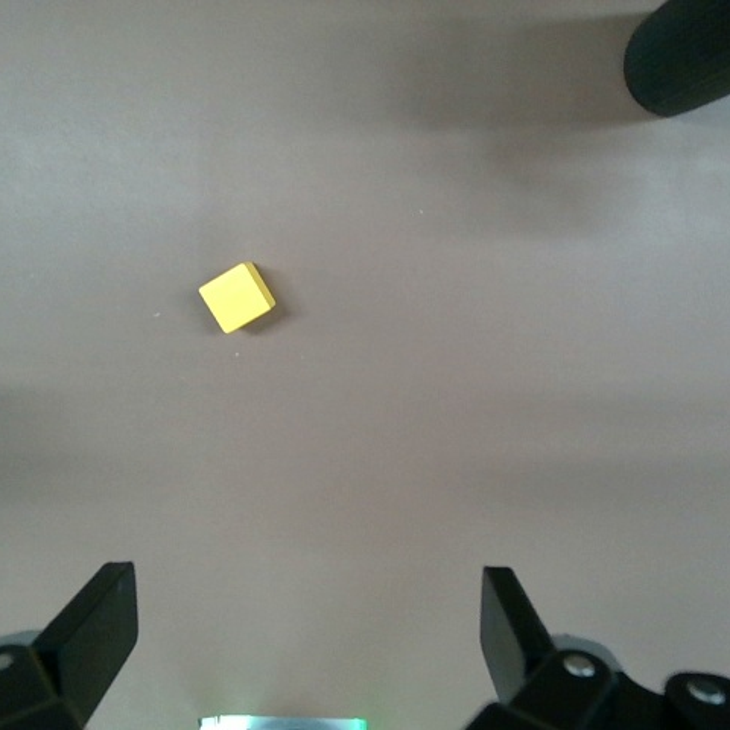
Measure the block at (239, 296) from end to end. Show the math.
True span ~ 5.6 cm
Edges: (212, 313), (264, 282)
Apparent span = sqrt((264 - 212)**2 + (313 - 282)**2) = 61 px
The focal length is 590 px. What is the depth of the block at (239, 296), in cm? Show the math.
Depth = focal length * true span / apparent span = 590 * 5.6 / 61 = 54.2 cm
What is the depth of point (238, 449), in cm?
62.3
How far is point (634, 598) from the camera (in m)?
0.653
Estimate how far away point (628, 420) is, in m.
0.614
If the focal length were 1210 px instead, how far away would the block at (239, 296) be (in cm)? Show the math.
Depth = focal length * true span / apparent span = 1210 * 5.6 / 61 = 111.1 cm
